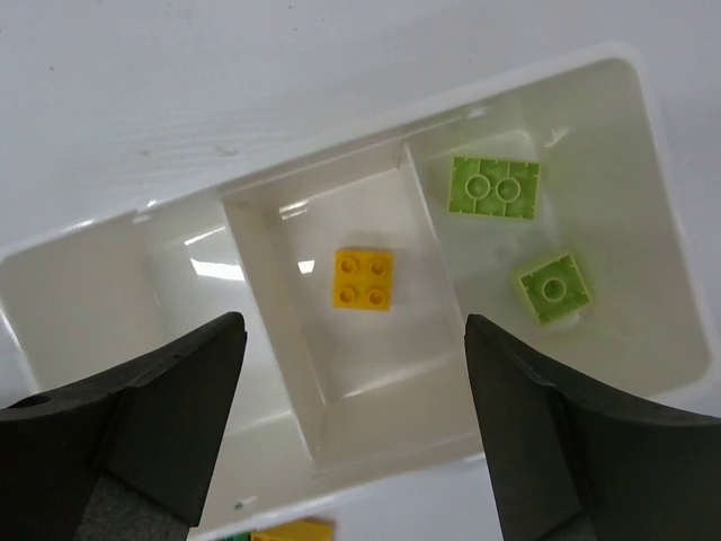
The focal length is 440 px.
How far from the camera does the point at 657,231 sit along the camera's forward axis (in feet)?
0.583

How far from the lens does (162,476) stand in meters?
0.093

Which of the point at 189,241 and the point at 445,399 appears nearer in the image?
the point at 445,399

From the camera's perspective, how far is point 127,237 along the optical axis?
0.242 meters

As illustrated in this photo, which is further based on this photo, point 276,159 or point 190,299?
point 190,299

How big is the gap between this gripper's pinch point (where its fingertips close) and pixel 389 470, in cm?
7.6

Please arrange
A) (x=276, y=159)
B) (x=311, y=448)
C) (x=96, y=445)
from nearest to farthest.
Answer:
(x=96, y=445), (x=276, y=159), (x=311, y=448)

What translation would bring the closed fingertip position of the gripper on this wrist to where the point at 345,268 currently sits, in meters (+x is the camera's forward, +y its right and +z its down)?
(0.088, -0.008, -0.018)

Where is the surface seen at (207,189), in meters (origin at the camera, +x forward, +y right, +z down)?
(0.171, -0.063, -0.030)

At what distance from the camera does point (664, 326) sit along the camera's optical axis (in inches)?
7.56

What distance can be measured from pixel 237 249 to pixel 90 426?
0.132m

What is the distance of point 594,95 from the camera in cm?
18.3

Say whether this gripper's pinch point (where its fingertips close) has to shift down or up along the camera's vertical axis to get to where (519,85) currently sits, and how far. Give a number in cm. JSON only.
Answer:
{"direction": "up", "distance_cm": 8.6}

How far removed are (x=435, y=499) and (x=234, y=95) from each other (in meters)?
0.274

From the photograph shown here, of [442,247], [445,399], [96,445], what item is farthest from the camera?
[442,247]

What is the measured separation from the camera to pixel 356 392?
26.8 centimetres

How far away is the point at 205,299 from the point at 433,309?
0.136 meters

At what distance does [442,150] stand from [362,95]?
0.188 ft

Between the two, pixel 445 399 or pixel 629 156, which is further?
pixel 445 399

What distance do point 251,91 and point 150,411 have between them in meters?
0.212

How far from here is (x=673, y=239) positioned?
17.1 centimetres

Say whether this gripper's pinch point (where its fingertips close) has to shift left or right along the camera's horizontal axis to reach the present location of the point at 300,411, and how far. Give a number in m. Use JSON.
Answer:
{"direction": "left", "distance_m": 0.028}

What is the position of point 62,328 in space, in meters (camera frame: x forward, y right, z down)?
(0.194, -0.137, 0.027)

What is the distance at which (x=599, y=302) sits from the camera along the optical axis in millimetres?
239

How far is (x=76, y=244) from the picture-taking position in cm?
18.9

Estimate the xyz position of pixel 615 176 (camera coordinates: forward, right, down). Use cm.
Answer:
(19.2, 10.7, -4.0)

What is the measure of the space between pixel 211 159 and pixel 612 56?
20.6 centimetres
